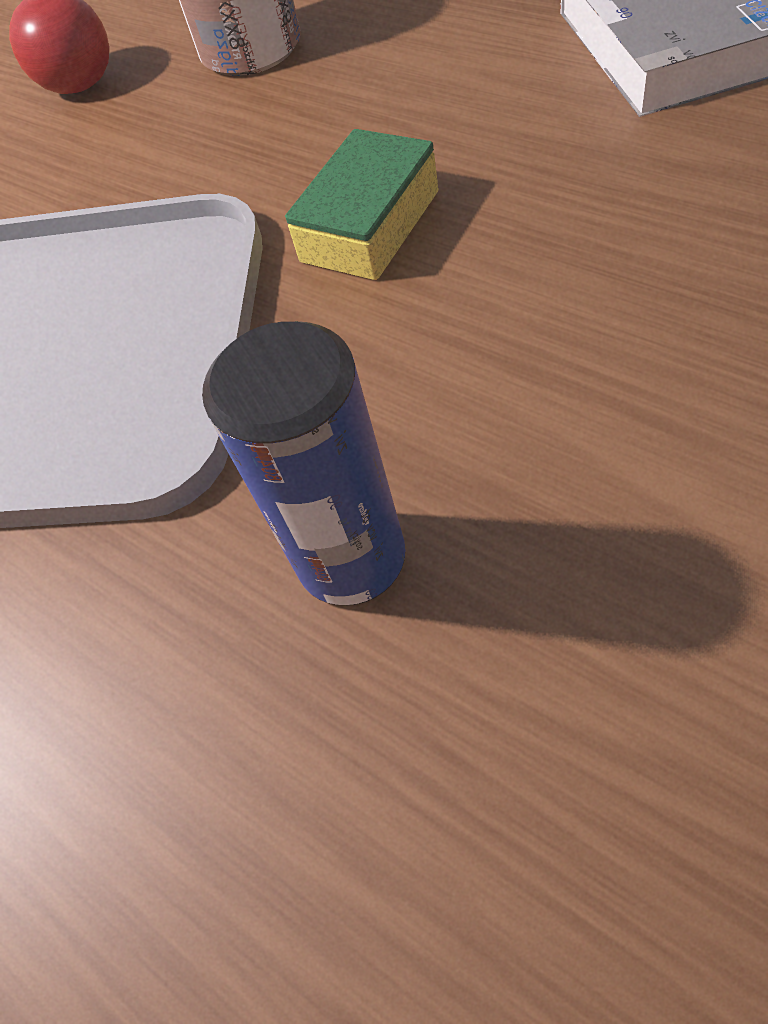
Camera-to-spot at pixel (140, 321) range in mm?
about 481 millimetres
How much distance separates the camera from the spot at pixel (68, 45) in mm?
about 596 millimetres
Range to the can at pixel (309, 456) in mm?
about 259 millimetres
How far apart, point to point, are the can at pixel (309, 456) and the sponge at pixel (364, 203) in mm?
about 253 millimetres
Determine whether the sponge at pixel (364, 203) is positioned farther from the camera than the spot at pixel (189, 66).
no
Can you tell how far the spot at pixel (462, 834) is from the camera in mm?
about 301 millimetres
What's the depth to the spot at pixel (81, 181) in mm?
about 577 millimetres
